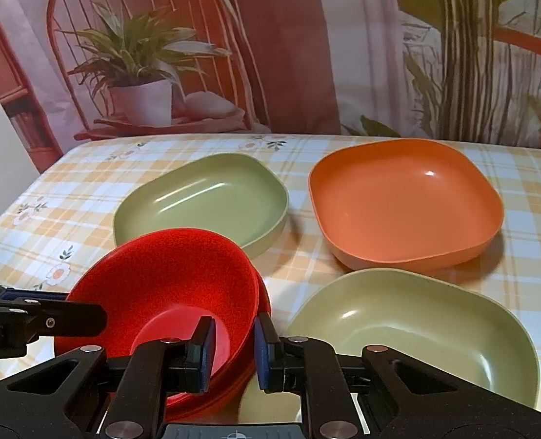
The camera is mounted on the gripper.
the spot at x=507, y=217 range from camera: 262 mm
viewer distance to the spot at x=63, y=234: 366 mm
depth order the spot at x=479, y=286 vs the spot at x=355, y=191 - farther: The spot at x=355, y=191
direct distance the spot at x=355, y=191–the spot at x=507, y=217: 138 mm
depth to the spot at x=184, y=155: 444 mm
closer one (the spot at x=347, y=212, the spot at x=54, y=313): The spot at x=54, y=313
